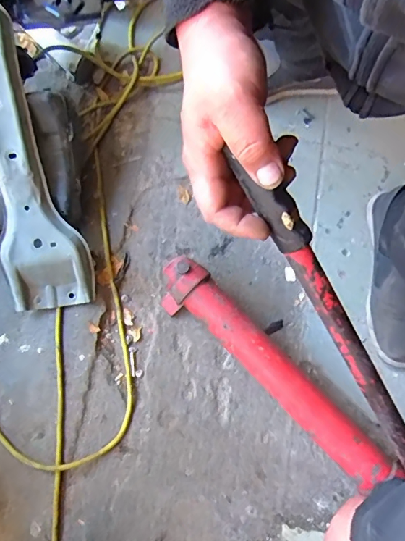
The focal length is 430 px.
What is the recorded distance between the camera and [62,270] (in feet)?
2.08

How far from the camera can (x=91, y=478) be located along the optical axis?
58.9cm

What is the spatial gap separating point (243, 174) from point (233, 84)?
0.214 feet

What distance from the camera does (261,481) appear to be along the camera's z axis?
0.61 m

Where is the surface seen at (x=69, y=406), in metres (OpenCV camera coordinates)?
(-0.195, 0.200, 0.611)

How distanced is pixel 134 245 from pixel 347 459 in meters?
0.44

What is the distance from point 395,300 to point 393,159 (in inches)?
11.27

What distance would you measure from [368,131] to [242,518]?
671 millimetres

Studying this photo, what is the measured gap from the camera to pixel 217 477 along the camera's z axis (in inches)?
23.96

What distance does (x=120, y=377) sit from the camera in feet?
2.11

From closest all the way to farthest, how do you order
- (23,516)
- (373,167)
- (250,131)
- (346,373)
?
1. (250,131)
2. (23,516)
3. (346,373)
4. (373,167)

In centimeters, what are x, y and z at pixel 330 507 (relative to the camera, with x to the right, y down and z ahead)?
(17.8, 33.4, 61.2)

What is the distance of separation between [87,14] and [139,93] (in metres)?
0.19

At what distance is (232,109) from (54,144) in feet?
1.38

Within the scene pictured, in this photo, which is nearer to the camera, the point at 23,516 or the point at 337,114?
the point at 23,516

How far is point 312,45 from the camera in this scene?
678 mm

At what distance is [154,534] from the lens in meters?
0.57

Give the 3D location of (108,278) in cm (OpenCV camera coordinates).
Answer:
(-15.3, 1.4, 69.2)

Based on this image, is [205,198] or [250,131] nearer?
[250,131]

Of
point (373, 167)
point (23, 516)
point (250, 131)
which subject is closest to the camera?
point (250, 131)

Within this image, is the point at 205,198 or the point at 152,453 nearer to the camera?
the point at 205,198

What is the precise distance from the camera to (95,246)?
0.70 m

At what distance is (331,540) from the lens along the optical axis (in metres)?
0.52
